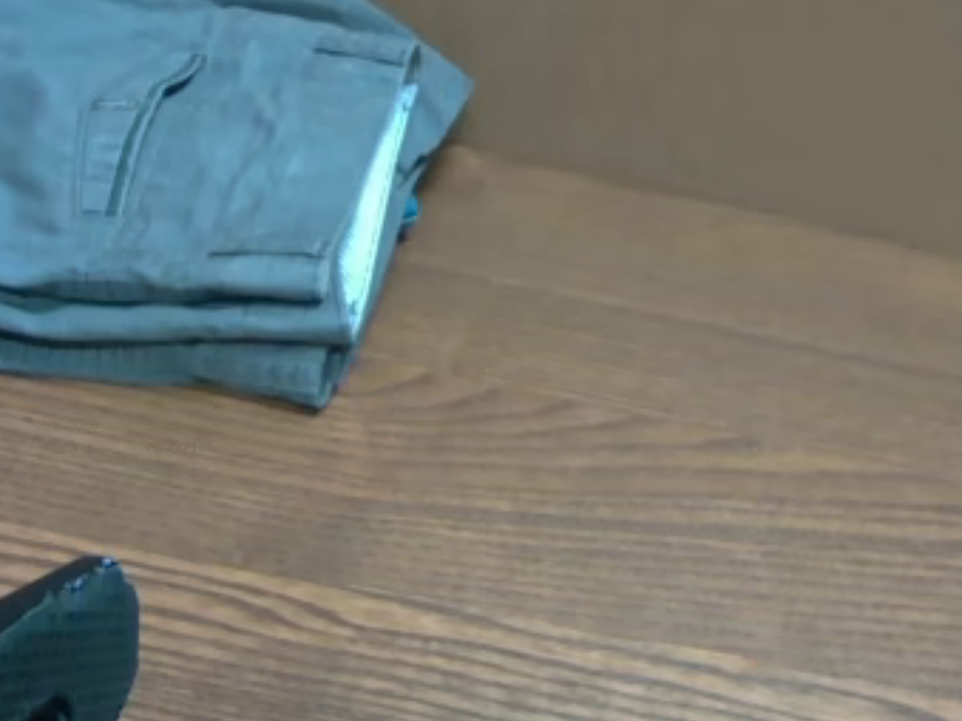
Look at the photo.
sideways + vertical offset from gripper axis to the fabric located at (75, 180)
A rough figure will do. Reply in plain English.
The alignment correction needed for the fabric located at (75, 180) in the gripper frame is 0.21 m to the left and 0.05 m down.
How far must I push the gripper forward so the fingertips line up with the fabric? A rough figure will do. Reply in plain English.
0.29 m.
